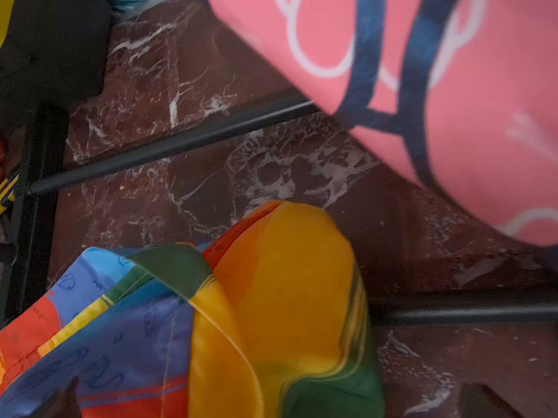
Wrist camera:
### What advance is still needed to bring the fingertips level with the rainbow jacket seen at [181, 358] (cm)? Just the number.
3.0

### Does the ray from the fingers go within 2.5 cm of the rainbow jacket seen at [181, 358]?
no

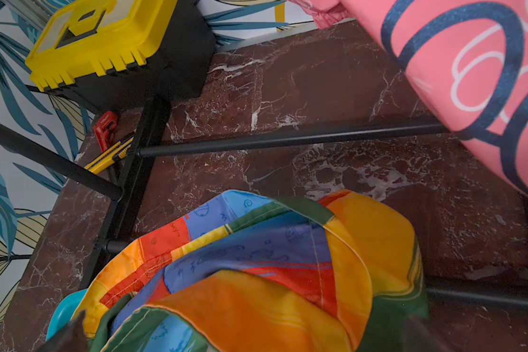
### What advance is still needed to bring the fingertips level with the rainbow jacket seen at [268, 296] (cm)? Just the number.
5.5

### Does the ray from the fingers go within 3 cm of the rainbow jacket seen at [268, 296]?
no

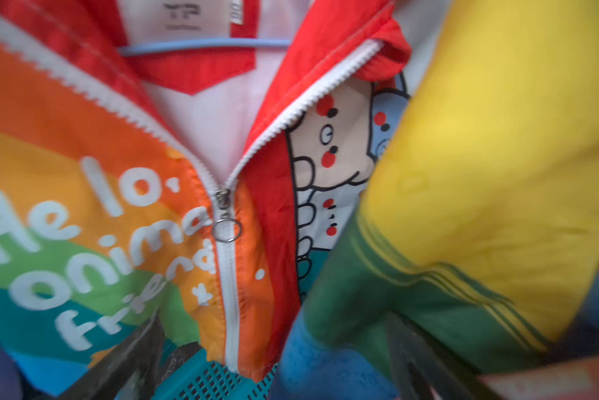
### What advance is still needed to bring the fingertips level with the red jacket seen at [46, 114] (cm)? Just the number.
3.0

